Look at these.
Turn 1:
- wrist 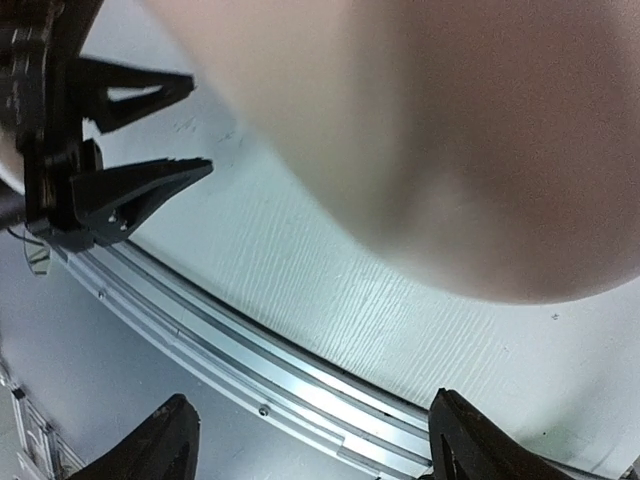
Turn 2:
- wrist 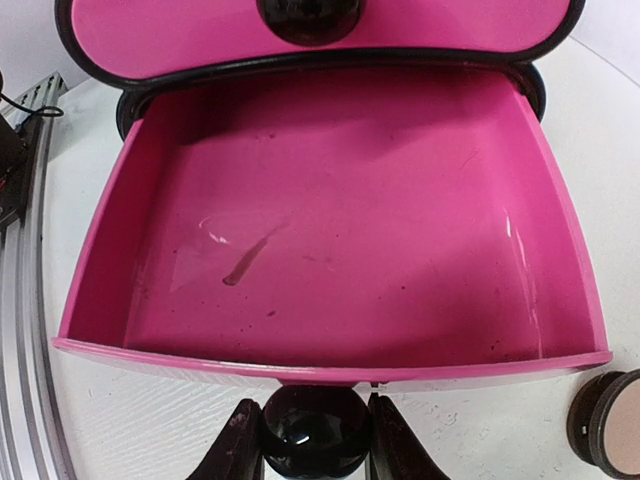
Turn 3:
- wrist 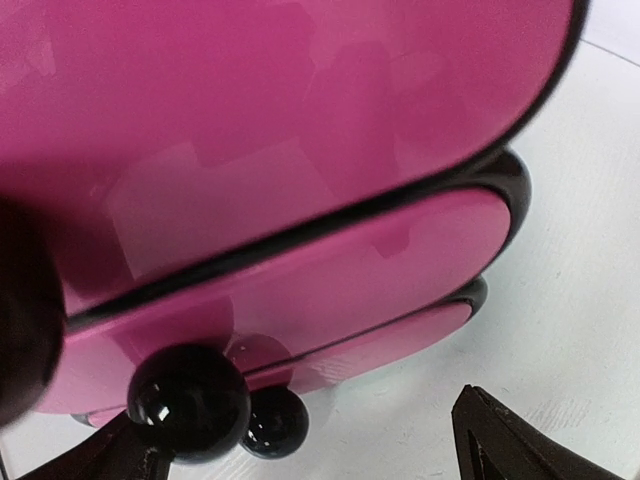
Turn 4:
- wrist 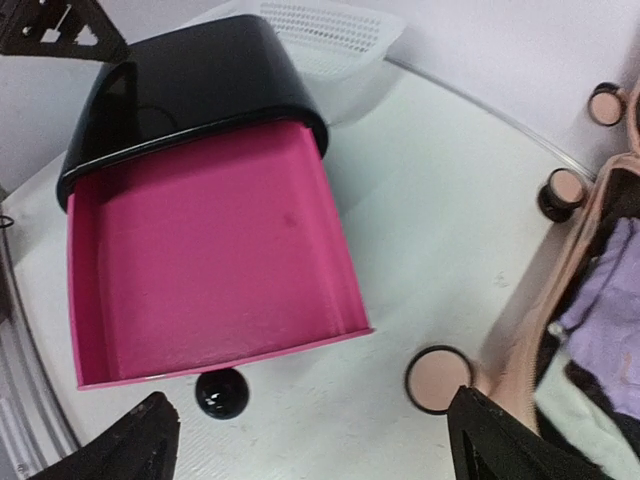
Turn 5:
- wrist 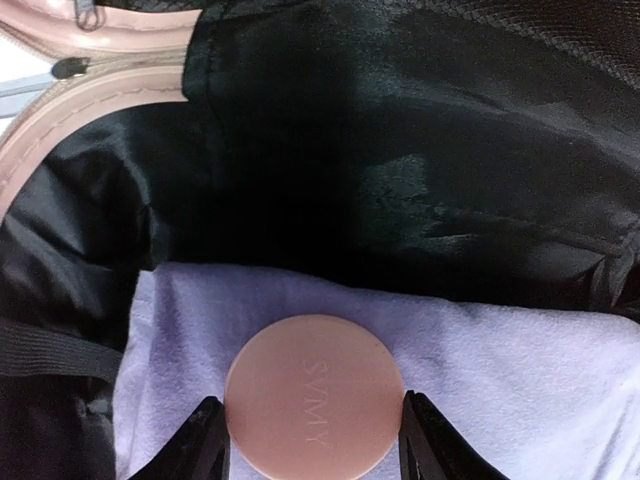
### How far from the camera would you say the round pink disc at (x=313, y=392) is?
~9.0 centimeters

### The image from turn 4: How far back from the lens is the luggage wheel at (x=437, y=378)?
~22.9 centimeters

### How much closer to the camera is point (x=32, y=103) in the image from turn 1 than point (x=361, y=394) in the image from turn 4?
13.6 centimeters

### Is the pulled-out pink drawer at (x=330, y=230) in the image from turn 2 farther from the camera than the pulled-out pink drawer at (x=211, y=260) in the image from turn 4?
no

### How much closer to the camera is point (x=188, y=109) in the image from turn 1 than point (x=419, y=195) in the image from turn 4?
7.3 centimeters

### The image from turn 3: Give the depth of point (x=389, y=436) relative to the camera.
~13.6 centimeters

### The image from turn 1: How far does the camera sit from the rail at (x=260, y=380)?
~31.5 centimeters

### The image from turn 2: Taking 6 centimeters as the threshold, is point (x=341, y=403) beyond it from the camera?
yes

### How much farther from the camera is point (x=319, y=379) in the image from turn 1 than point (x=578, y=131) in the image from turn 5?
19.4 centimeters

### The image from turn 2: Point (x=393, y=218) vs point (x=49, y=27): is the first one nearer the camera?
yes

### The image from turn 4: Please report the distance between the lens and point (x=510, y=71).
~44.1 centimeters

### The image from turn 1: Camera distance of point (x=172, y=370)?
~35.2 centimeters

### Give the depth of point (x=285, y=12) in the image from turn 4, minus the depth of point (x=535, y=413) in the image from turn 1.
30.8 centimeters

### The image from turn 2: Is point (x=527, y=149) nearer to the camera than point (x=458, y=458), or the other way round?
point (x=527, y=149)

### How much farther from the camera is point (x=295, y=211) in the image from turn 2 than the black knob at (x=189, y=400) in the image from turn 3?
7.2 centimeters

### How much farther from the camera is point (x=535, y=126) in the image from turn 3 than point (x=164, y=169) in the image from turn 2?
5.9 centimeters

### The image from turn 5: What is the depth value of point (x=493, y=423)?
~10.7 centimeters

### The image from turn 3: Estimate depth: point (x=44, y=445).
~16.3 centimeters

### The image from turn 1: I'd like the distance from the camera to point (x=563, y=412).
~23.8 centimeters

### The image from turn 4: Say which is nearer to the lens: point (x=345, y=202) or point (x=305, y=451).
point (x=305, y=451)

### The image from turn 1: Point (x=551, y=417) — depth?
~24.3 centimeters

